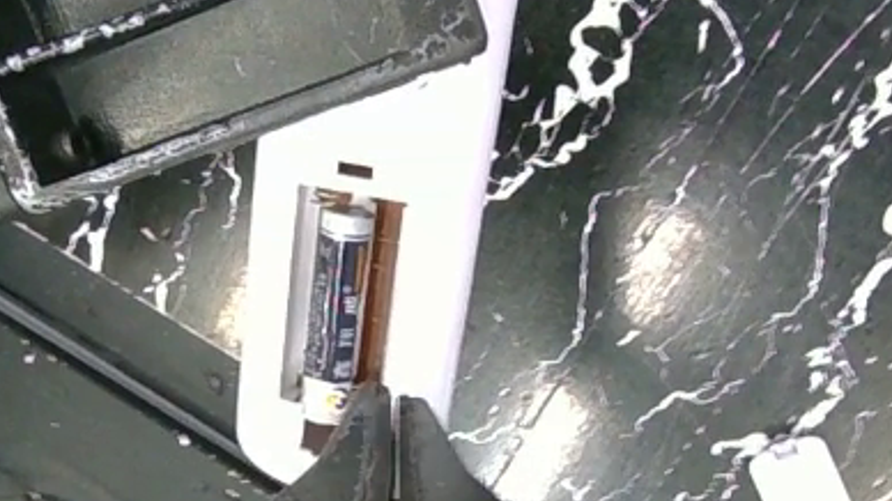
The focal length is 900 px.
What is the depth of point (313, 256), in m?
0.17
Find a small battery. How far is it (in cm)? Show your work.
Position in the image: (345, 228)
Endpoints: (323, 426), (348, 204)
Size in the image = √((348 − 323)² + (426 − 204)²) = 223 px
Physical size ≈ 4.5 cm
Distance = focal length × physical size ÷ size in the image = 900 × 4.5 ÷ 223 = 18.2 cm
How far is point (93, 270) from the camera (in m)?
0.39
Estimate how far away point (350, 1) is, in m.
0.15
